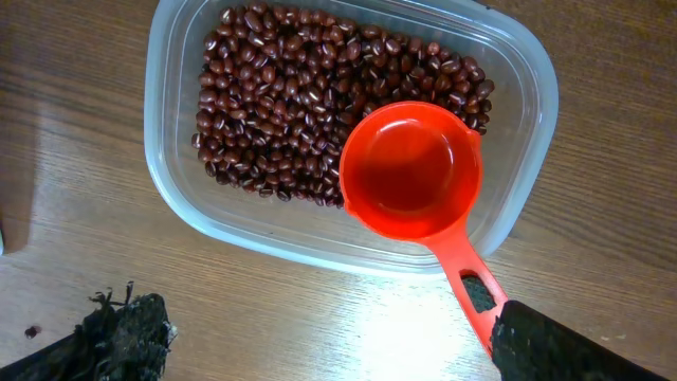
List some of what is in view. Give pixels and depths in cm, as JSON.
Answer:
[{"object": "empty red scoop", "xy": [412, 174], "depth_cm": 15.7}]

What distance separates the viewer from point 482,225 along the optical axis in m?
0.153

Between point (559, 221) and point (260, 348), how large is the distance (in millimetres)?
233

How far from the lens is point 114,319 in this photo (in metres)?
0.075

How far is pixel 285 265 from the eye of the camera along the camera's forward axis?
0.791 feet

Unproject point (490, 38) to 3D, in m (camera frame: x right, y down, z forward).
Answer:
(0.059, -0.058, 0.130)

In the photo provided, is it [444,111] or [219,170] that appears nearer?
[444,111]

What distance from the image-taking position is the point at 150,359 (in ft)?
0.283

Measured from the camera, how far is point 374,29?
14.8 centimetres

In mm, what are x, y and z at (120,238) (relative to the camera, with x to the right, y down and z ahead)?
(-151, 34, 239)

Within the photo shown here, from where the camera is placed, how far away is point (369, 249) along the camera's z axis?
234 mm

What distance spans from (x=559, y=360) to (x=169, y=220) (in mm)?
228

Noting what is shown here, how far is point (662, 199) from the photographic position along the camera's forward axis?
0.717ft

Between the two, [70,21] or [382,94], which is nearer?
[382,94]

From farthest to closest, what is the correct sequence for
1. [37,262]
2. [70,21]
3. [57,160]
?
[37,262] → [57,160] → [70,21]

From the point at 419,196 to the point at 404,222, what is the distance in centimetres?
1.4

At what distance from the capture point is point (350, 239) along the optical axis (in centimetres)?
23.3

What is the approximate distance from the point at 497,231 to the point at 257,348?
205mm
